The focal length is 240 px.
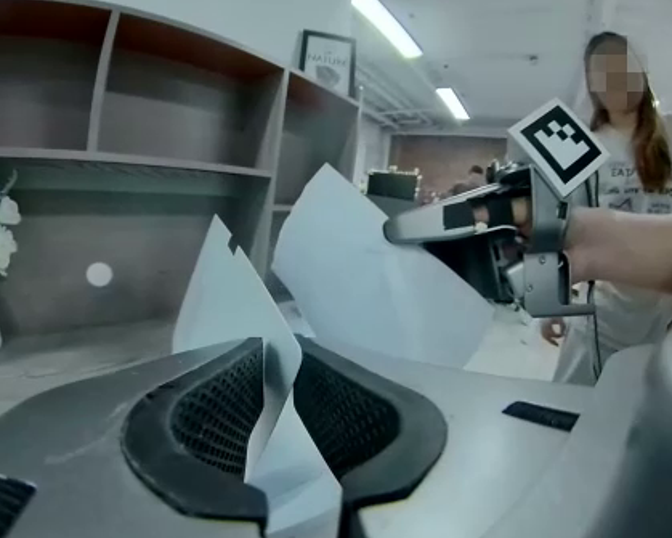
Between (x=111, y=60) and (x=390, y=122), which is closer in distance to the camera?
(x=111, y=60)

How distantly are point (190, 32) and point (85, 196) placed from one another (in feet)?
1.102

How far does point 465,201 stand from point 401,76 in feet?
13.085

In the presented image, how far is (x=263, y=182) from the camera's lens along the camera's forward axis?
438 millimetres

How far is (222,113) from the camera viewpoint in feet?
1.330

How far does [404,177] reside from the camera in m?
2.648

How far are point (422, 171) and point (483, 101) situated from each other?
1722 millimetres

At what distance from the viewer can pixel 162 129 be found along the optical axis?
1.077 ft

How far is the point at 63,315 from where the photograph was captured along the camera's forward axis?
0.292 meters

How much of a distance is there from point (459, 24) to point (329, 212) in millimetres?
3058

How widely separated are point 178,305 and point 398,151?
529.9cm

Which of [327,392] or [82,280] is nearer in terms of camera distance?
[327,392]

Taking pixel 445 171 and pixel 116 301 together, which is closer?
pixel 116 301

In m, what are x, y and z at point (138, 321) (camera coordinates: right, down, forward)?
(-0.412, 0.135, 0.419)

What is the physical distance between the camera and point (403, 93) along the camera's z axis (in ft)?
11.479

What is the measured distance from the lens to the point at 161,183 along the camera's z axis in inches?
14.21

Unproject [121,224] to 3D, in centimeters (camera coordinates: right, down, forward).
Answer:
(-39.4, -6.9, 33.3)

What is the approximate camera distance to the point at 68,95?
17.3cm

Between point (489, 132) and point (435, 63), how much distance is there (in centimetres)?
206.7

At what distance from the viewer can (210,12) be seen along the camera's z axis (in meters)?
0.282

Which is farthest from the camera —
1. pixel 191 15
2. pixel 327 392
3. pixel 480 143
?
pixel 480 143

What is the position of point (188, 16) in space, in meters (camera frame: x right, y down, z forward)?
(-0.263, -0.491, 0.257)

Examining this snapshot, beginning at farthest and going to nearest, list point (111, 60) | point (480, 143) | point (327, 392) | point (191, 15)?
point (480, 143) → point (191, 15) → point (111, 60) → point (327, 392)
